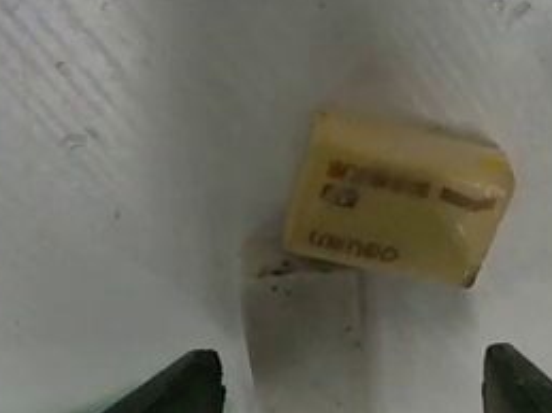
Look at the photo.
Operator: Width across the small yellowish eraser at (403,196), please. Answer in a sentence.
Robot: Side to side, the width of the small yellowish eraser at (403,196) is about 3 centimetres.
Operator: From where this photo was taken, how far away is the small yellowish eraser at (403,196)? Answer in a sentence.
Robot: The camera's distance to the small yellowish eraser at (403,196) comes out to 13 centimetres.
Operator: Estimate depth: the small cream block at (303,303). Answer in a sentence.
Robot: Seen from the camera, the small cream block at (303,303) lies at a depth of 14 centimetres.
